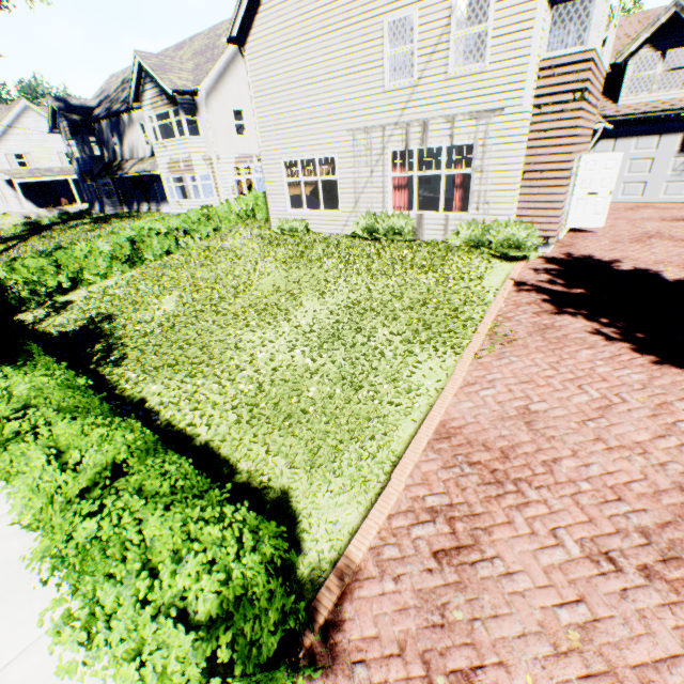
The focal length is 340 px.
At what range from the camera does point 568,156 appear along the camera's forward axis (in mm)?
9023

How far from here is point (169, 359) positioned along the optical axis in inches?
313

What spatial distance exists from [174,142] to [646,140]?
2457 centimetres

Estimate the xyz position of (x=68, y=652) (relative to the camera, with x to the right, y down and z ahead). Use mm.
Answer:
(-2642, 3004, 3309)

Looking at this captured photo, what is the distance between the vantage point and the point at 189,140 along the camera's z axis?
2053 cm

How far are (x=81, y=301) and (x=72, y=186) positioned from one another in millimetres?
39298

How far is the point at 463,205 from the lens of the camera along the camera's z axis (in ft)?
35.6

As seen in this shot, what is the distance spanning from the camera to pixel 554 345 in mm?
6438

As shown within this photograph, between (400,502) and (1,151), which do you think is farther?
(1,151)

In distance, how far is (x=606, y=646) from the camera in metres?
2.98

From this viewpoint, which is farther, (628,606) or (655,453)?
(655,453)

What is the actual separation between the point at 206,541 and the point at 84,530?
0.98 meters

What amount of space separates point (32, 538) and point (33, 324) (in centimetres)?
924

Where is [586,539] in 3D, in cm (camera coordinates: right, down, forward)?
(263, 213, 369)

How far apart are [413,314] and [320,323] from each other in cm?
224

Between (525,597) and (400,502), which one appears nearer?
(525,597)

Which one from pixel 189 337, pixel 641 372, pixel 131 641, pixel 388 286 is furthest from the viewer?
pixel 388 286

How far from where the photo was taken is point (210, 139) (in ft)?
68.7

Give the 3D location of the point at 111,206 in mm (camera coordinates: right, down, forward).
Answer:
(-20750, -12181, 30812)

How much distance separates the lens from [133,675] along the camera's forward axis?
6.26ft

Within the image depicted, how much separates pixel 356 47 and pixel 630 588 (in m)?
13.7

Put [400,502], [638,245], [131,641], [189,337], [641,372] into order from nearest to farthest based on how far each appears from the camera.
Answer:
[131,641], [400,502], [641,372], [189,337], [638,245]

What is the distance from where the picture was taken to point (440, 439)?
5.04 metres
